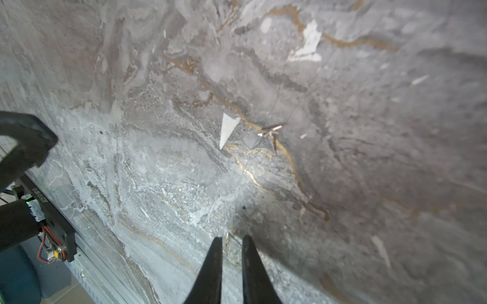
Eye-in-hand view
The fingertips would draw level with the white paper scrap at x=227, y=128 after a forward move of 2.4 centimetres.
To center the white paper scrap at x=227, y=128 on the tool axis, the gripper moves 0.4 centimetres left and 5.6 centimetres up.
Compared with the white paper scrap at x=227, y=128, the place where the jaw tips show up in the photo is lower.
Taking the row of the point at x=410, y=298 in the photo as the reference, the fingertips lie above it.
